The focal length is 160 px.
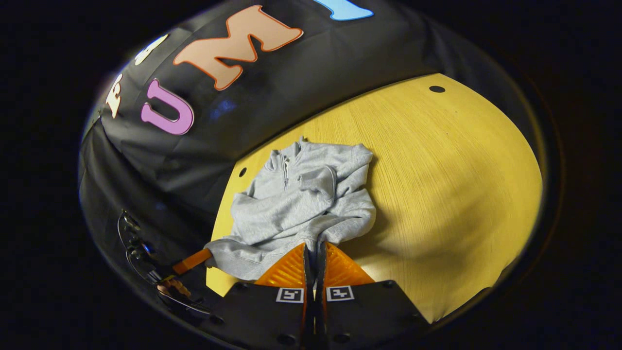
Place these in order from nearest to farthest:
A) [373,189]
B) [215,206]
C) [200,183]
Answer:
[373,189] < [200,183] < [215,206]

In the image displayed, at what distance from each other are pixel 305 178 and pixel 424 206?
226mm

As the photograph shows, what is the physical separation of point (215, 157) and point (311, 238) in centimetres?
68.2

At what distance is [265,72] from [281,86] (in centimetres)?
8.0

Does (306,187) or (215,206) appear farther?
(215,206)

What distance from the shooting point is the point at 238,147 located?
0.627m

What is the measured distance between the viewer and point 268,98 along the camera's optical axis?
17.45 inches

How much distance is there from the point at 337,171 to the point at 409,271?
0.824 feet

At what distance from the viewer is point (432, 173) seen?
22.6 centimetres

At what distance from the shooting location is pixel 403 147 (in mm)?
292

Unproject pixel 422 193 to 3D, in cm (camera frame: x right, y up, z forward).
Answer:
(19.4, -2.9, 22.3)

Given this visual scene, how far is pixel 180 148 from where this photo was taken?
19.53 inches

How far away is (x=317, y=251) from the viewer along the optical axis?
0.126m

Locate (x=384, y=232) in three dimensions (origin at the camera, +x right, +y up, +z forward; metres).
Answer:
(0.124, -0.101, 0.228)

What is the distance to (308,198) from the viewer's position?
292 millimetres

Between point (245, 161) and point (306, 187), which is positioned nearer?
point (306, 187)

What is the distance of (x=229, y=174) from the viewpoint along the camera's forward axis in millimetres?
730

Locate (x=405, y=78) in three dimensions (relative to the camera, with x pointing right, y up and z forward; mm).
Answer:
(345, 417, 375)

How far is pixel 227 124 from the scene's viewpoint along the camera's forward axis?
1.672ft

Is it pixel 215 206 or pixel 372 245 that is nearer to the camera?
pixel 372 245

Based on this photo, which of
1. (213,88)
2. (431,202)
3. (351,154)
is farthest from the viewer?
(213,88)

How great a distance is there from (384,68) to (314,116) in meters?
0.348

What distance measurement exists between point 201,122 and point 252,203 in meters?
0.438
